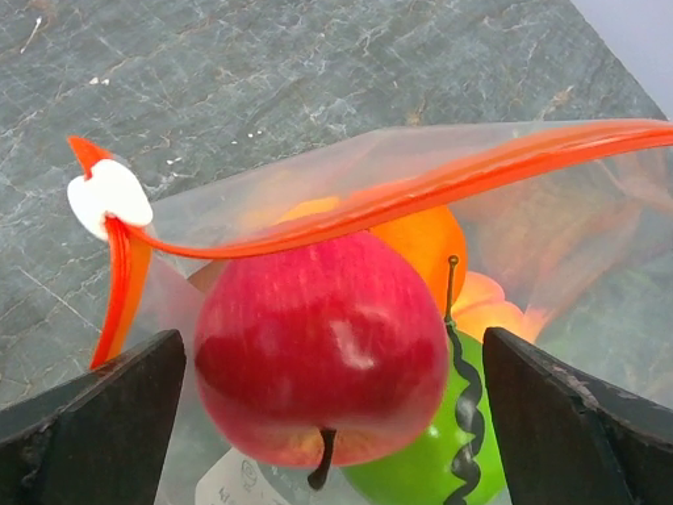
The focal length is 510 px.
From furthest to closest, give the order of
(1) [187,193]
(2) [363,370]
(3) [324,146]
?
(3) [324,146] → (1) [187,193] → (2) [363,370]

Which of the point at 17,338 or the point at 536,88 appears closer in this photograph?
the point at 17,338

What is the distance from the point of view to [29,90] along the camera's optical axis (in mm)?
339

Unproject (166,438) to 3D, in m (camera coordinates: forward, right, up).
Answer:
(0.130, -0.044, -0.048)

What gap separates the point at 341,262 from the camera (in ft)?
0.458

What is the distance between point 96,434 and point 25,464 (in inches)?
0.82

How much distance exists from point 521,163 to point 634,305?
0.380 metres

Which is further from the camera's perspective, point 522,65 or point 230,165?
point 522,65

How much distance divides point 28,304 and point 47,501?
0.249m

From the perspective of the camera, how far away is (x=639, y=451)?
7.1cm

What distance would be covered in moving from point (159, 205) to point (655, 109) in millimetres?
484

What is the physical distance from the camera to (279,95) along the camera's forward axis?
1.288ft

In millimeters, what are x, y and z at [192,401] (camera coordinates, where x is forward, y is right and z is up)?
(291, -83, -86)

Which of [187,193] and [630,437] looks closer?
[630,437]

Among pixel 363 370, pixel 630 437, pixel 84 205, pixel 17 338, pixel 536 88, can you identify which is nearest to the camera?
pixel 630 437

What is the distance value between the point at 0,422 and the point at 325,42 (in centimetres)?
39.9

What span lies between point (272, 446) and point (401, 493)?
90 mm

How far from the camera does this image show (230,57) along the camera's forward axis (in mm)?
394

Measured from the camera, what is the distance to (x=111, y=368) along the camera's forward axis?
4.30 inches

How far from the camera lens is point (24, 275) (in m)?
0.294

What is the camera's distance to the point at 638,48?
1.756ft

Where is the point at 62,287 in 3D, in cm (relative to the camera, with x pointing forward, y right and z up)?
(29.7, -15.9, -2.0)

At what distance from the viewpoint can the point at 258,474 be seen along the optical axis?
28.4cm
